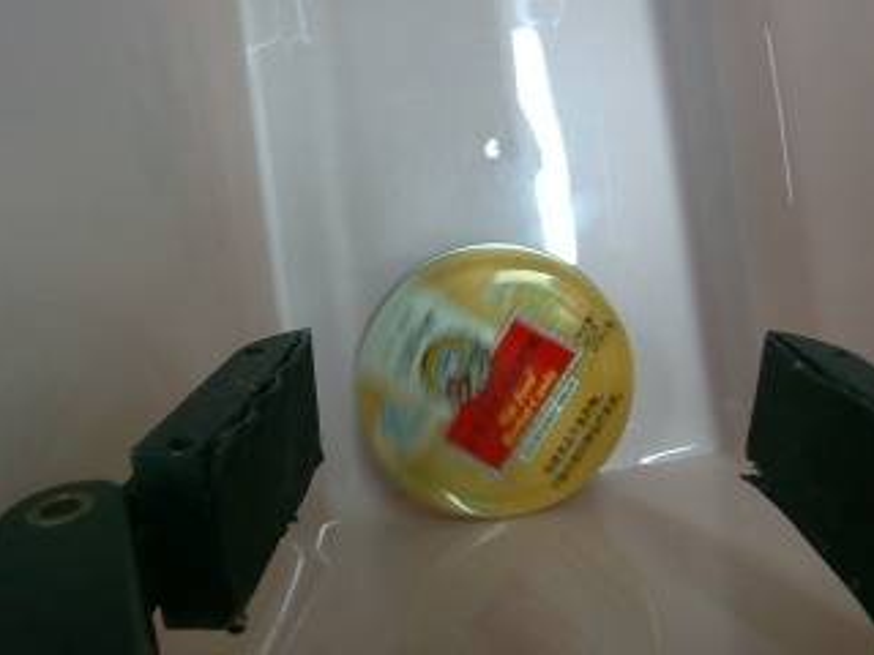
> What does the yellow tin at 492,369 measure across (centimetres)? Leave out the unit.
7.9
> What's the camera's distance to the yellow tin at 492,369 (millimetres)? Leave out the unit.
171
